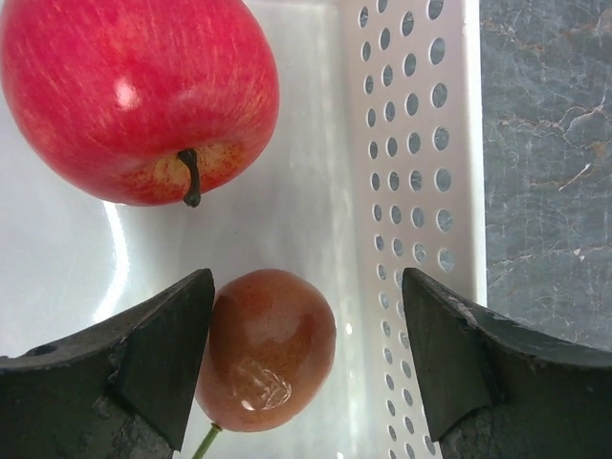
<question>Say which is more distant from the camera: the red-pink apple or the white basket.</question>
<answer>The white basket.</answer>
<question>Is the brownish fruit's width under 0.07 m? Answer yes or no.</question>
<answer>Yes.</answer>
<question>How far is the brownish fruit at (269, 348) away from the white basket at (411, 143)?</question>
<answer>0.10 m.</answer>
